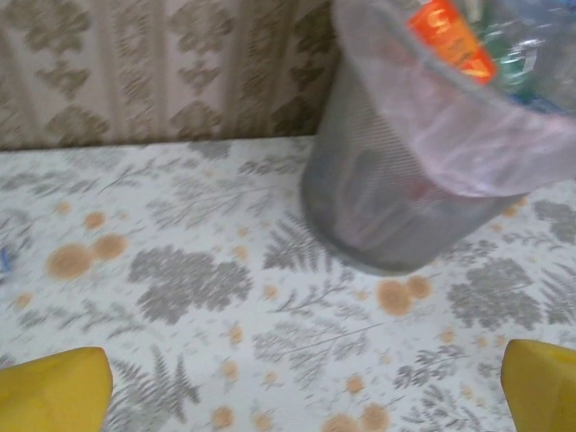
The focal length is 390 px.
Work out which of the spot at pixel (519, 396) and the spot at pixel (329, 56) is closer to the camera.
spot at pixel (519, 396)
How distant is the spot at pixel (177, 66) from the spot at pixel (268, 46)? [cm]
10.9
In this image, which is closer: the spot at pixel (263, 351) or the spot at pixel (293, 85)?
spot at pixel (263, 351)
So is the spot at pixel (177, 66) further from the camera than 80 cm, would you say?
no
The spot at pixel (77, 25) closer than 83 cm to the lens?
yes
